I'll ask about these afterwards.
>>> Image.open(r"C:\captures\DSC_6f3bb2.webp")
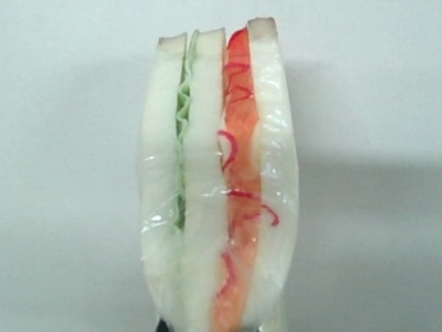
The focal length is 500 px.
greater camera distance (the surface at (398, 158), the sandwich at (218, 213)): The surface at (398, 158)
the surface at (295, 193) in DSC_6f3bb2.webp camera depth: 13.7 cm
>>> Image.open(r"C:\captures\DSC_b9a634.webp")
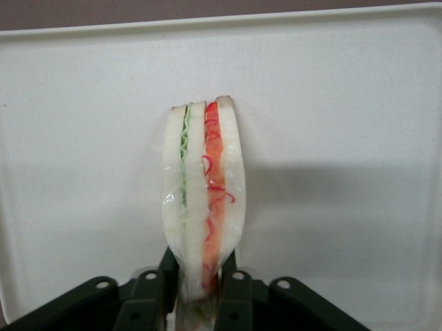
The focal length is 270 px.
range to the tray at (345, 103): 20.0 cm
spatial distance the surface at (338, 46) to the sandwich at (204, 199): 15.1 cm
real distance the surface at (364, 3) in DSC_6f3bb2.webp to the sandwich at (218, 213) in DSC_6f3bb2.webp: 16.9 cm
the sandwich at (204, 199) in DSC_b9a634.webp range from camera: 13.9 cm
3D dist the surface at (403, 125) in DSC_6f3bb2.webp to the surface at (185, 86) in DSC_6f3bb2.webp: 15.5 cm
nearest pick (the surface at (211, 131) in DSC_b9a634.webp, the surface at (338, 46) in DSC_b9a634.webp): The surface at (211, 131) in DSC_b9a634.webp
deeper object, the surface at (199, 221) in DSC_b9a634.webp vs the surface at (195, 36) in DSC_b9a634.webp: The surface at (195, 36) in DSC_b9a634.webp
